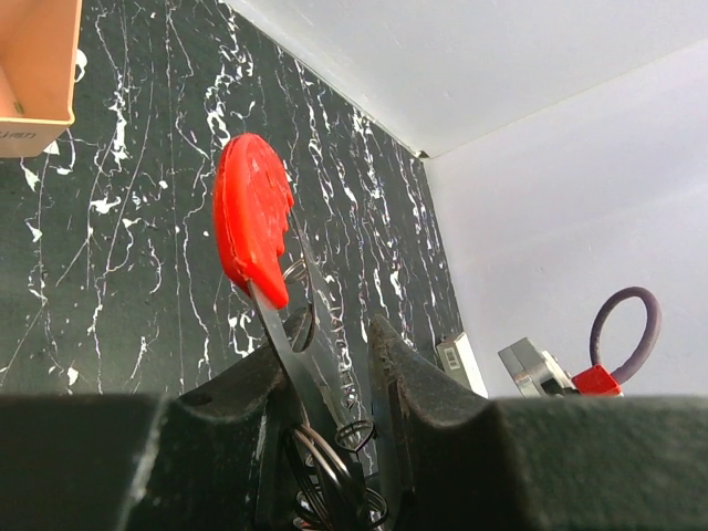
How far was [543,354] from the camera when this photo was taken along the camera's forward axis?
0.849ft

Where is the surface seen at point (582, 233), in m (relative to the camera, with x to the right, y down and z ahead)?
(0.406, -0.059, 0.739)

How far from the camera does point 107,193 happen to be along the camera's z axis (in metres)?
0.287

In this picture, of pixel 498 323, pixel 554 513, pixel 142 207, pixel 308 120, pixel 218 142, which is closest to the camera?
pixel 554 513

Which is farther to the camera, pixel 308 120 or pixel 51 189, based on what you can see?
pixel 308 120

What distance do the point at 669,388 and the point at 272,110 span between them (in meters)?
0.686

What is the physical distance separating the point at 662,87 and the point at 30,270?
89.5cm

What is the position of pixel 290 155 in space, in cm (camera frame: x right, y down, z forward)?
(-6.3, -12.7, 48.7)

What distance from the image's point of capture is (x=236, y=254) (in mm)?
96

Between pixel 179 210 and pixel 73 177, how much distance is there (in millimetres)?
77

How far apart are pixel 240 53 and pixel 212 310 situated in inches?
11.71

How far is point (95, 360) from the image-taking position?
0.248m

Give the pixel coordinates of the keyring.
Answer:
[252,221]

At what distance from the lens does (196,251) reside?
334 mm

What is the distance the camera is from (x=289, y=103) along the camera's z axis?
520 mm

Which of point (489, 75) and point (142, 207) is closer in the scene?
point (142, 207)

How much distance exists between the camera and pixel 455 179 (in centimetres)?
89.2

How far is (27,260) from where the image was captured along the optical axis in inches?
9.23
